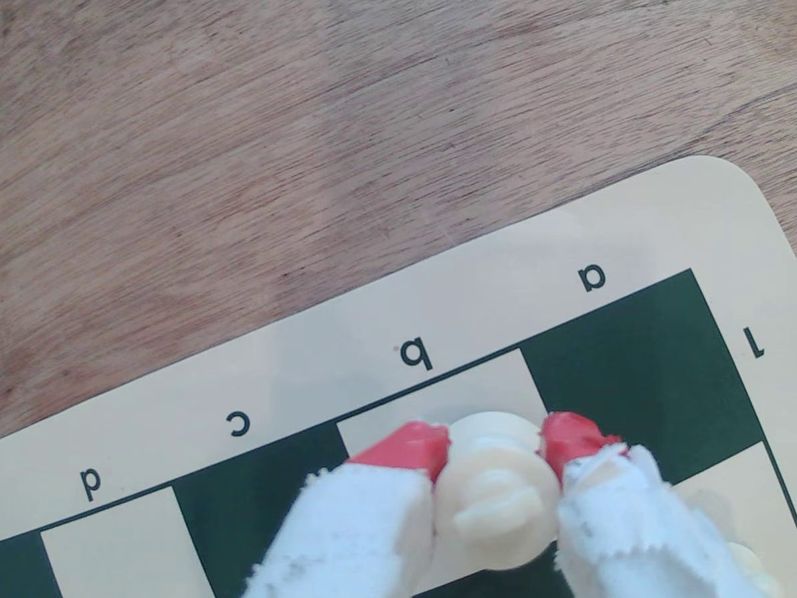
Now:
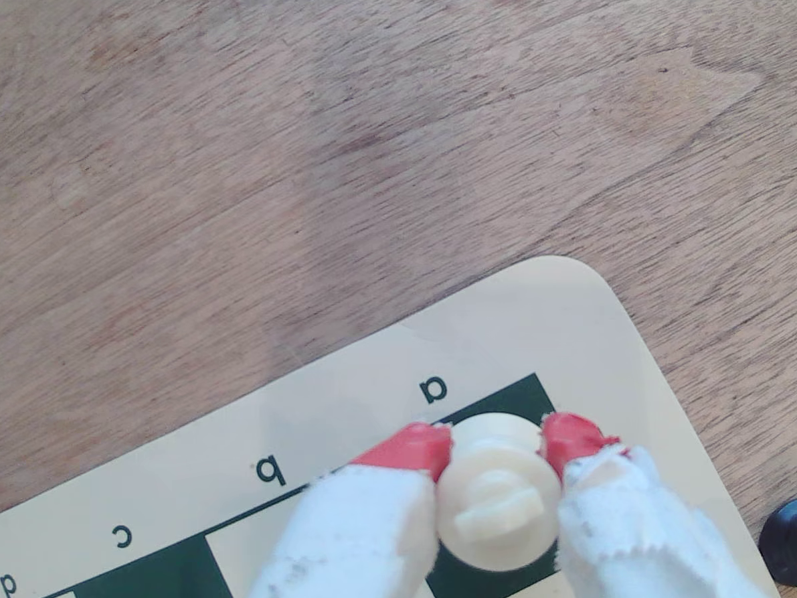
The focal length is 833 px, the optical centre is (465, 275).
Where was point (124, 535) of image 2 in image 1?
[241, 422]
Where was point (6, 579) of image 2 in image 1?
[88, 474]
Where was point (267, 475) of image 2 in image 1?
[412, 358]
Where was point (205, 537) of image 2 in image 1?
[334, 426]
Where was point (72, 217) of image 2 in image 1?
[195, 83]
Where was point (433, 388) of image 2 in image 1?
[592, 276]
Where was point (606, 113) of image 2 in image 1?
[753, 29]
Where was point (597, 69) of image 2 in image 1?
out of view
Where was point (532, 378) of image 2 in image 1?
[687, 274]
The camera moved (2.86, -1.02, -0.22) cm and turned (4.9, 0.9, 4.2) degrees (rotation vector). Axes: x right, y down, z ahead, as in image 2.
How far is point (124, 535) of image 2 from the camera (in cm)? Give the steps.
In image 1: (241, 422)
Lens distortion: too large to triangulate
Depth by eye: about 15.5 cm
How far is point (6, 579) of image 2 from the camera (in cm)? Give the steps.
In image 1: (88, 474)
Lens distortion: too large to triangulate
Depth by eye: about 15.2 cm
